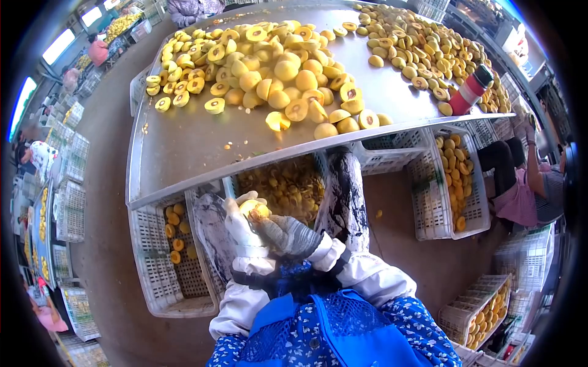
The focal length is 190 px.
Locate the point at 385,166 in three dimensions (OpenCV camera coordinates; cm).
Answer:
(42.6, -10.7, 77.8)

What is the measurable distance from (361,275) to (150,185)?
1.989 ft

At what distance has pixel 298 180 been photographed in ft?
2.324

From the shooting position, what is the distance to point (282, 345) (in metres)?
0.172

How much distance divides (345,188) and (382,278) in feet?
0.725

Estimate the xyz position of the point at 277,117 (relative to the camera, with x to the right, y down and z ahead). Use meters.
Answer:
(-0.038, -0.189, 0.466)

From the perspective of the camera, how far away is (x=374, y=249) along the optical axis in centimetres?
76.7

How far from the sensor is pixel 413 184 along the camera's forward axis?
80.1 centimetres

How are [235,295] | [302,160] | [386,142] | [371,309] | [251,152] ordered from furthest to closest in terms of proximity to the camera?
[386,142] > [302,160] > [251,152] > [235,295] > [371,309]

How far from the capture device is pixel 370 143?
0.864 m

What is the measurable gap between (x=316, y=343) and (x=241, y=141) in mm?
474

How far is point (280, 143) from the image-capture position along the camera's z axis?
491 mm

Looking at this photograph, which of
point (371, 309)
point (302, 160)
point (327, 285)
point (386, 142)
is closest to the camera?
point (371, 309)

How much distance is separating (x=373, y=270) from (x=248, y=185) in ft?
1.836

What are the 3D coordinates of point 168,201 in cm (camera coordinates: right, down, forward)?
(-61.1, 5.7, 78.5)

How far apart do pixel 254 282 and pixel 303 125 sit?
1.390 ft

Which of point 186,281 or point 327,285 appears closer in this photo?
point 327,285

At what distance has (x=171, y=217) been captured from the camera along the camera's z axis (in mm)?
803

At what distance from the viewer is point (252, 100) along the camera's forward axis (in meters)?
0.485

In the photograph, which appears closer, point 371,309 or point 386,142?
point 371,309

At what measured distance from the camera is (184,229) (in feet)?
2.584

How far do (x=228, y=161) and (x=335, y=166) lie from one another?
0.269m
